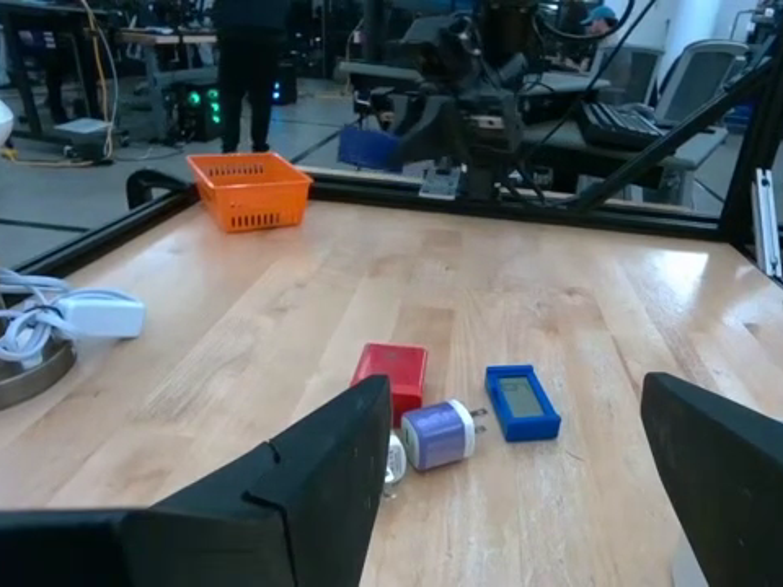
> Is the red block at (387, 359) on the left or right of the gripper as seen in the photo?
left
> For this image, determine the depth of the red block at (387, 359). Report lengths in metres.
0.357 meters
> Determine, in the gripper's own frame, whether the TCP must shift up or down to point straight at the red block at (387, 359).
down
